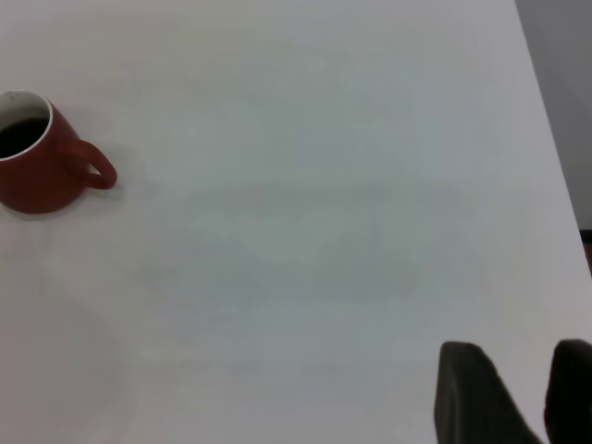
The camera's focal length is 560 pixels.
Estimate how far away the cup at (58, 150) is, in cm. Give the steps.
Actual span ≈ 9.2 cm
Opposite edges: (58, 111), (58, 209)
Span in pixels = 209 − 111 = 98 px
Distance = focal length × actual span ÷ span in pixels = 560 × 9.2 ÷ 98 = 52.6 cm
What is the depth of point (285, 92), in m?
0.607
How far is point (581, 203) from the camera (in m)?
1.189
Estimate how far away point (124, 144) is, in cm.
57.3
